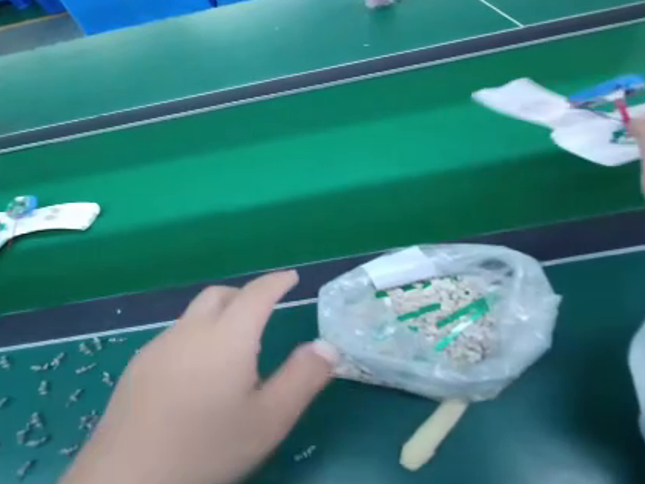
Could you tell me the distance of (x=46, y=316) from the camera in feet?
1.498

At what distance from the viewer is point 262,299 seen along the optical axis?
0.265 meters

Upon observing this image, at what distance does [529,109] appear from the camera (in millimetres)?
416

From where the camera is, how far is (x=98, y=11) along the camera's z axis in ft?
4.685

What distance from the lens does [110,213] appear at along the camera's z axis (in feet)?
1.689

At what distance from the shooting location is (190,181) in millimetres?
525
